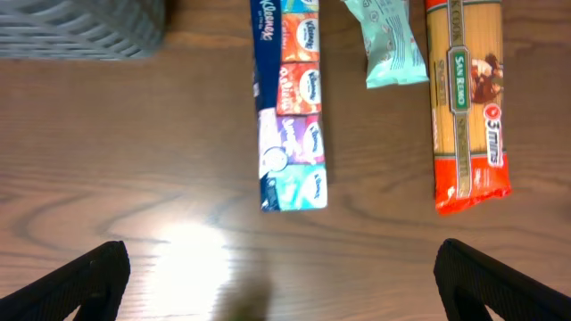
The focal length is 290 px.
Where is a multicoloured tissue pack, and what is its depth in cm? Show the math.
Pixel: (292, 173)
Edge pixels: (256, 106), (320, 103)
Apparent size = sqrt((320 - 256)**2 + (106 - 103)**2) = 64 px
Real size ~ 6.9 cm
Depth = focal length * real size / apparent size = 290 * 6.9 / 64 = 31.3 cm
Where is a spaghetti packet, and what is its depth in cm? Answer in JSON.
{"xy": [465, 45], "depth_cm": 33.8}
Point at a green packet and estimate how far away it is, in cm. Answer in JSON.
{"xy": [397, 67], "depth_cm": 33.0}
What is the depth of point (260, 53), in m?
0.30
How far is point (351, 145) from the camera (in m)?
0.37
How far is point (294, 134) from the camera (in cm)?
30.7
